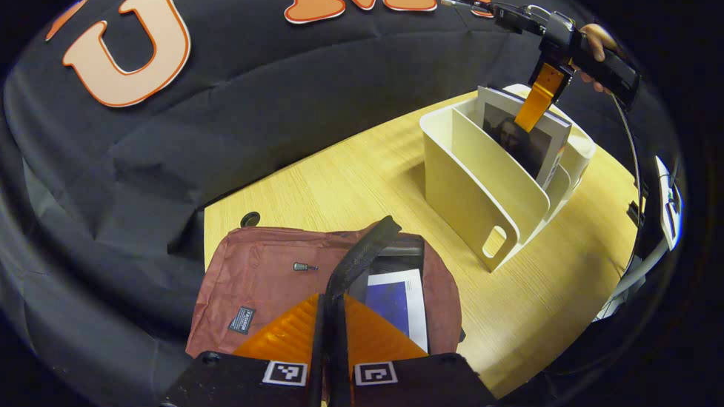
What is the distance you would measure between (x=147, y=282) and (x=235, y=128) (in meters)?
0.509

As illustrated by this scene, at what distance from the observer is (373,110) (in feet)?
2.026

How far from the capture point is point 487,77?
27.45 inches

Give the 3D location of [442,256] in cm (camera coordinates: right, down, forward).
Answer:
(14.9, 10.7, 40.5)

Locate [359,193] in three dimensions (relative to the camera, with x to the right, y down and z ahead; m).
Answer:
(-0.006, -0.026, 0.543)

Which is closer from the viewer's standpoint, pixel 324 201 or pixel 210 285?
pixel 210 285

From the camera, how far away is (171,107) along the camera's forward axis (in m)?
0.341

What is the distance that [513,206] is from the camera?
34.8cm

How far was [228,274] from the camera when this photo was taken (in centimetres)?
32.4

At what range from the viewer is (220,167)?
528 millimetres

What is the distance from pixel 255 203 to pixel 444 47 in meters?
0.746

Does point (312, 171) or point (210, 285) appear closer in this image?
point (210, 285)

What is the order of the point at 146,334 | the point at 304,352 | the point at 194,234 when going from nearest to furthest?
the point at 304,352, the point at 146,334, the point at 194,234

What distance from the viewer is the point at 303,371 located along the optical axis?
2.33 inches

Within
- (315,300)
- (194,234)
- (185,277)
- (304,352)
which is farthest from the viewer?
(194,234)

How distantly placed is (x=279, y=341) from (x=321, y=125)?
586 millimetres

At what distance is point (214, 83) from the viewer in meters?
0.350

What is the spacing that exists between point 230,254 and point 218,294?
0.082 meters

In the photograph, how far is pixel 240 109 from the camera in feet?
1.412

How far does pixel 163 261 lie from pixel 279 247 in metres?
0.396

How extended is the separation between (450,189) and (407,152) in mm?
249

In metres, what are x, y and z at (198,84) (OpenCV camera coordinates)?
(-0.315, -0.277, 0.333)

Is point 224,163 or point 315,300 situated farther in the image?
point 224,163
